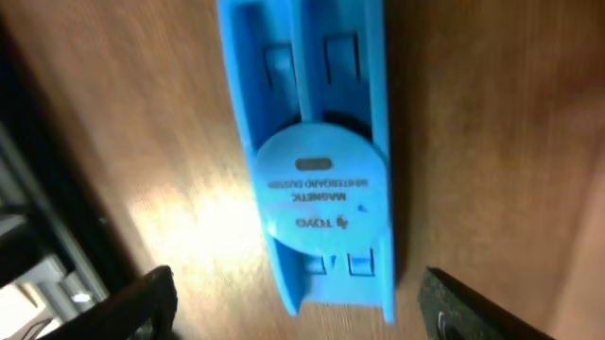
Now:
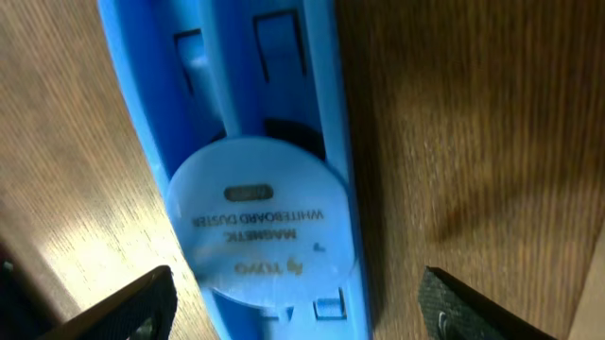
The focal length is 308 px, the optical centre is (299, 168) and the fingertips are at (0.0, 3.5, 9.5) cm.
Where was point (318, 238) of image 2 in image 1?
[362, 202]
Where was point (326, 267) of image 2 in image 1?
[366, 225]
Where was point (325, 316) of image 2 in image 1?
[357, 273]
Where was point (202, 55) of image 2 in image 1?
[285, 60]
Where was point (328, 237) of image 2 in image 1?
[370, 201]
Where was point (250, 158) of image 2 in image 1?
[317, 139]
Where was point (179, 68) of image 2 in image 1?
[264, 70]
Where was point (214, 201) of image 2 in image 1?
[287, 169]
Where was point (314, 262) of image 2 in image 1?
[357, 220]
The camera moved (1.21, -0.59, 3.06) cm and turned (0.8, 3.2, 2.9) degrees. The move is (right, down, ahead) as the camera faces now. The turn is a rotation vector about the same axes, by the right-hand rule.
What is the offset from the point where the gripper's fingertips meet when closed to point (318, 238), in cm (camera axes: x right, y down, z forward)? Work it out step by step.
Match in image 1: (362, 202)
Lens distortion: small
Without the rotation = (362, 202) rotated by (-0.8, -3.2, -2.9) degrees = (346, 203)
Parallax in y = 203 - 238 = -35 px
Pixels from centre = 203 - 168 = 35 px
Depth = (focal length * move down - pixels from centre * move ahead) / parallax = (308 * (-0.59) - 35 * 3.06) / (-35) = (-181.72 - 107.1) / (-35) = -288.82 / (-35) = 8.3 cm
Right of the camera = (x - centre x) * depth / focal length = (318 - 299) * 8.3 / 308 = 0.5 cm
Down from the camera = (y - centre y) * depth / focal length = (238 - 168) * 8.3 / 308 = 1.9 cm
From the fingertips = (right, down, depth) - fingertips = (0.5, 1.9, 8.3) - (0.0, 3.5, 9.5) = (0.5, -1.6, -1.2) cm
Would closing now pinch that exact spot? no
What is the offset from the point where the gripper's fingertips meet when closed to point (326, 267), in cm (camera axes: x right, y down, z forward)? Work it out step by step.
Match in image 1: (366, 225)
Lens distortion: small
Without the rotation = (366, 225) rotated by (-0.8, -3.2, -2.9) degrees = (351, 226)
Parallax in y = 226 - 267 = -41 px
Pixels from centre = 226 - 168 = 58 px
Depth = (focal length * move down - pixels from centre * move ahead) / parallax = (308 * (-0.59) - 58 * 3.06) / (-41) = (-181.72 - 177.48) / (-41) = -359.2 / (-41) = 8.8 cm
Right of the camera = (x - centre x) * depth / focal length = (326 - 299) * 8.8 / 308 = 0.8 cm
Down from the camera = (y - centre y) * depth / focal length = (267 - 168) * 8.8 / 308 = 2.8 cm
From the fingertips = (right, down, depth) - fingertips = (0.8, 2.8, 8.8) - (0.0, 3.5, 9.5) = (0.8, -0.7, -0.7) cm
Would closing now pinch that exact spot? yes
